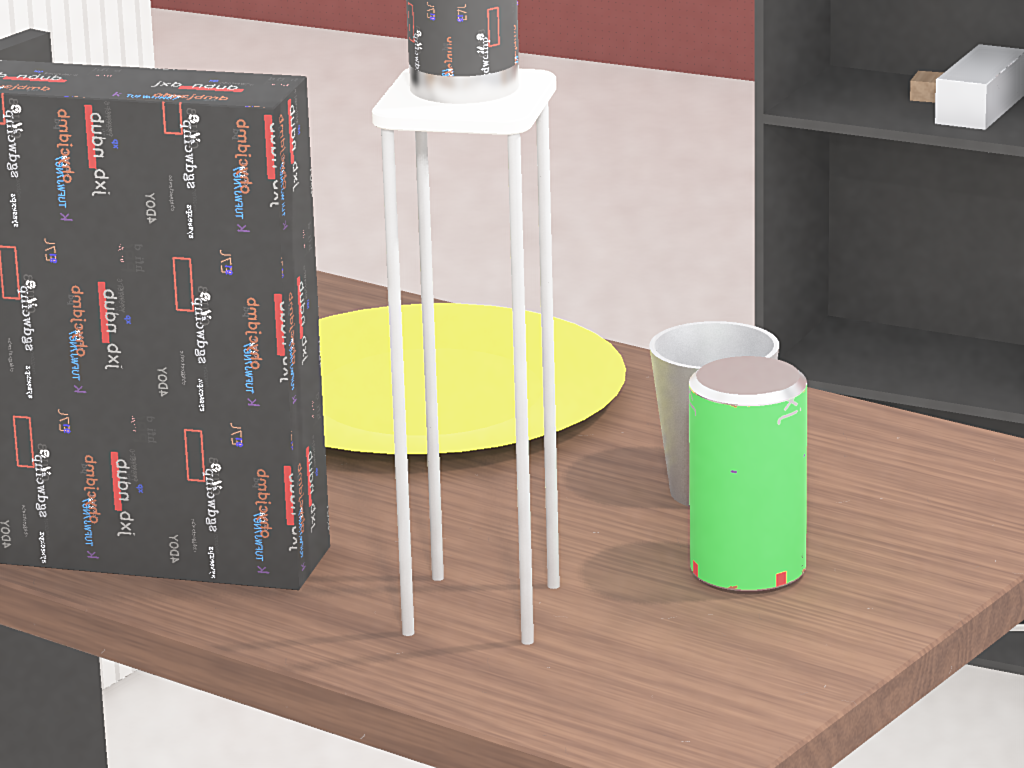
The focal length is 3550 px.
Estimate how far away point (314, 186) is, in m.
4.943
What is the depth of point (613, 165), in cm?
499.3
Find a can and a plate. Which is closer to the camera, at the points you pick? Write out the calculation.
Can: at (748, 474), depth ≈ 197.4 cm
Plate: at (459, 377), depth ≈ 230.9 cm
Depths: 197.4 < 230.9
Answer: can
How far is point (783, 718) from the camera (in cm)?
186.7
